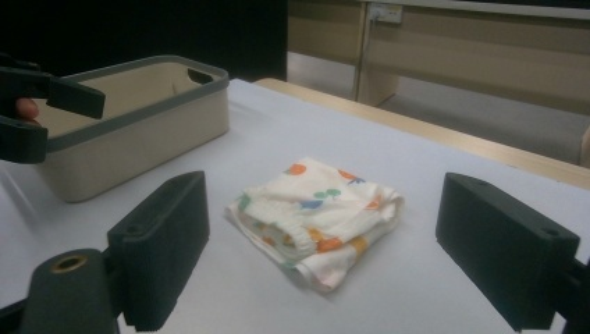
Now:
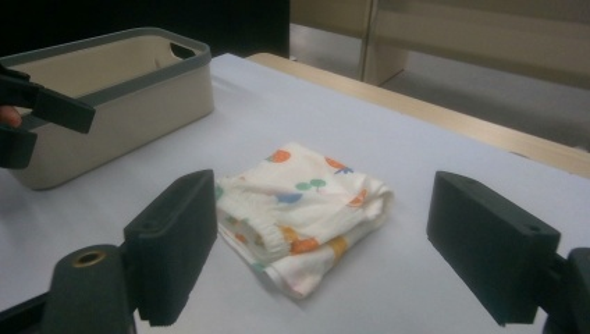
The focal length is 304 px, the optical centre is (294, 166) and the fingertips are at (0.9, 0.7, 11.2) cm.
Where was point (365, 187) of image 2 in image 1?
[378, 193]
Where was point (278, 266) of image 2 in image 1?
[308, 263]
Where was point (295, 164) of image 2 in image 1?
[311, 176]
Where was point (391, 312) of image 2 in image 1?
[410, 302]
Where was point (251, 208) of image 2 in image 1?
[277, 213]
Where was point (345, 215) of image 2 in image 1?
[364, 217]
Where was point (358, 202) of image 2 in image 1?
[374, 205]
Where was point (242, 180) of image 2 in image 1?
[266, 190]
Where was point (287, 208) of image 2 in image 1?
[310, 212]
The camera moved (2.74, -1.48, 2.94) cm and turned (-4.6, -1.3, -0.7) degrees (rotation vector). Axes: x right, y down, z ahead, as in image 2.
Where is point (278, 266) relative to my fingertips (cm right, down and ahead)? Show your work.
Same point in image 1: (308, 263)
Lens distortion: small
With the camera's turn undone = (308, 263) rotated by (4.6, 1.3, 0.7) degrees = (314, 237)
Parallax in x = 314 - 278 = 36 px
Pixels from centre = 314 - 294 = 20 px
Depth = (focal length * move right - pixels from centre * move ahead) / parallax = (304 * 2.74 - 20 * 2.94) / 36 = (832.96 - 58.8) / 36 = 774.16 / 36 = 21.5 cm
Right of the camera = (x - centre x) * depth / focal length = (278 - 294) * 21.5 / 304 = -1.1 cm
Down from the camera = (y - centre y) * depth / focal length = (266 - 166) * 21.5 / 304 = 7.1 cm
Offset = (right, down, depth) - fingertips = (-1.1, 7.1, 21.5) - (0.9, 0.7, 11.2) = (-2.0, 6.4, 10.3) cm
Between the fingers? no
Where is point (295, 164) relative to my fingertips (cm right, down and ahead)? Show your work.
Same point in image 1: (311, 176)
Lens distortion: small
With the camera's turn undone = (311, 176) rotated by (4.6, 1.3, 0.7) degrees = (318, 152)
Parallax in x = 318 - 295 = 23 px
Pixels from centre = 318 - 294 = 24 px
Depth = (focal length * move right - pixels from centre * move ahead) / parallax = (304 * 2.74 - 24 * 2.94) / 23 = (832.96 - 70.56) / 23 = 762.4 / 23 = 33.1 cm
Right of the camera = (x - centre x) * depth / focal length = (295 - 294) * 33.1 / 304 = 0.1 cm
Down from the camera = (y - centre y) * depth / focal length = (164 - 166) * 33.1 / 304 = -0.2 cm
Offset = (right, down, depth) - fingertips = (0.1, -0.2, 33.1) - (0.9, 0.7, 11.2) = (-0.8, -0.9, 21.9) cm
Between the fingers? no
